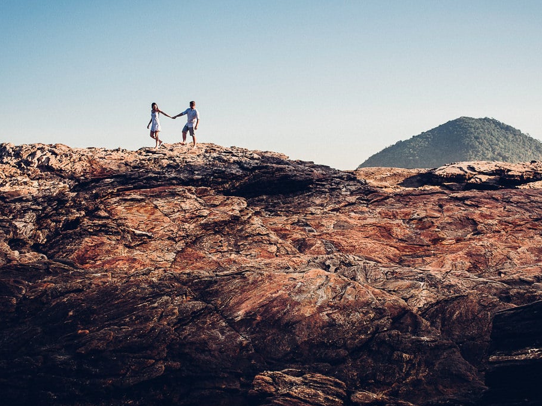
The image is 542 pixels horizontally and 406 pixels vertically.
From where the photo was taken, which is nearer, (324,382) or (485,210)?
(324,382)

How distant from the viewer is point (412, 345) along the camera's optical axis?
1324 centimetres

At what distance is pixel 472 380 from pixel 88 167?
18814 millimetres

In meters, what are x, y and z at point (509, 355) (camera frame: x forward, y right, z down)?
(11.61, 6.34, 4.06)

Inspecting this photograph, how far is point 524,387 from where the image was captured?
10707 millimetres

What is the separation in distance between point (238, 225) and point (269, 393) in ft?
27.7

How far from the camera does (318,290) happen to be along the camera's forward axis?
15.0m

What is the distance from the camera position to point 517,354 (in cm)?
1146

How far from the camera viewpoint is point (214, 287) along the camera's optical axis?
15.6 meters

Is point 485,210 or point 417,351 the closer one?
point 417,351

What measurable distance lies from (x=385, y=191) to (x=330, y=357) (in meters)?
10.9

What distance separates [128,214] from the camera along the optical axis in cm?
1906

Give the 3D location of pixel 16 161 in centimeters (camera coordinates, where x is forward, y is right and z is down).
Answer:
(2238, -1240, -205)

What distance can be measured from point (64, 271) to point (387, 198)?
14096mm

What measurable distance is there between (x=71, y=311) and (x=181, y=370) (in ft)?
14.3

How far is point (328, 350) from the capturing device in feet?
43.8

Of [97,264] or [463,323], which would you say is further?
[97,264]

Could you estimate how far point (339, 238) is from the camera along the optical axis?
60.9 feet

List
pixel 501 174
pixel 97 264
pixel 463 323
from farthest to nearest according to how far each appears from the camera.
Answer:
pixel 501 174 → pixel 97 264 → pixel 463 323

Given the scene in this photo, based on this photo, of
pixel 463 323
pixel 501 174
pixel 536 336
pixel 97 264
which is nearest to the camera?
pixel 536 336

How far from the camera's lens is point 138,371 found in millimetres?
12852

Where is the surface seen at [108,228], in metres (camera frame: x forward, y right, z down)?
(18.34, -6.53, 1.04)

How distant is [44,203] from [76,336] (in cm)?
821
